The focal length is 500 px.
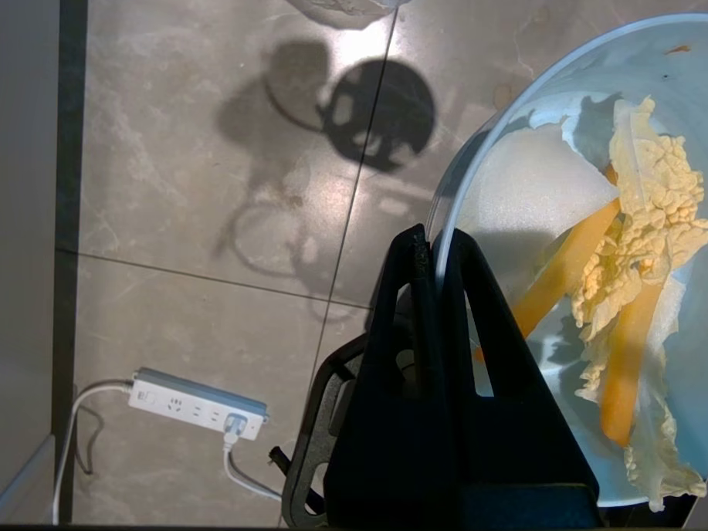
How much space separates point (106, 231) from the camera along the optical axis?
76.2 centimetres

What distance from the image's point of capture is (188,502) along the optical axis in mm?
963

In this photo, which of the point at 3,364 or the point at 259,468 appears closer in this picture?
the point at 3,364

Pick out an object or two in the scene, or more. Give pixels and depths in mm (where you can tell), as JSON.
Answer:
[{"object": "white power strip", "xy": [195, 400], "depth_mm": 842}, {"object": "scraps", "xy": [636, 278]}]

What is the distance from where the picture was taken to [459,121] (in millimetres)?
715

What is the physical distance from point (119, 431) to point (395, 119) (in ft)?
2.308

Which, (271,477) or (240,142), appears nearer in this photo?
(240,142)

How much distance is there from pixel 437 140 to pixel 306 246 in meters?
0.250

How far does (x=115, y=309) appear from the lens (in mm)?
809

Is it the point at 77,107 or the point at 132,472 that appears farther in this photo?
the point at 132,472

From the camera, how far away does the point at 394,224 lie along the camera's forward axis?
762 mm

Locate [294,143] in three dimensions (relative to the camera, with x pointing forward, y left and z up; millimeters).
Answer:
(720, 82, 173)

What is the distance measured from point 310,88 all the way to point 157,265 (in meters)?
0.351

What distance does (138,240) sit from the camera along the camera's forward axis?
0.768 meters

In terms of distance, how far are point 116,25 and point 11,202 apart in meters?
0.269

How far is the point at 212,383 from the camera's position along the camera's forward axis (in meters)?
0.865

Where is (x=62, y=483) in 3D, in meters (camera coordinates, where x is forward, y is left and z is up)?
(0.897, 0.499, -0.375)

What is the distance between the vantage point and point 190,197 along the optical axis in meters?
0.746
